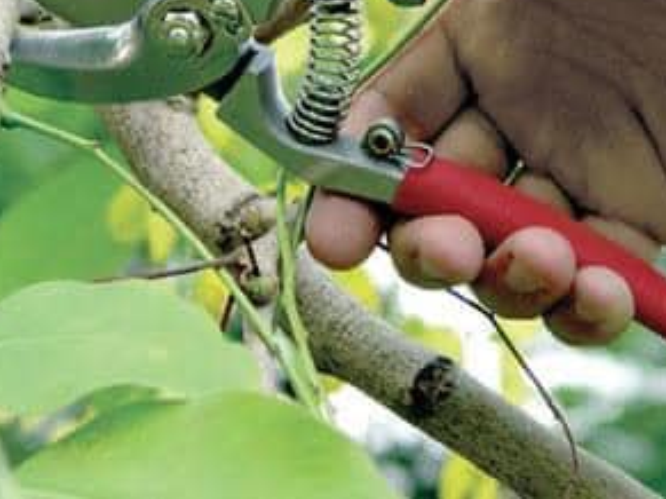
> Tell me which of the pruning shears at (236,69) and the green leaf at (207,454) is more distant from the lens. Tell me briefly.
Probably the pruning shears.
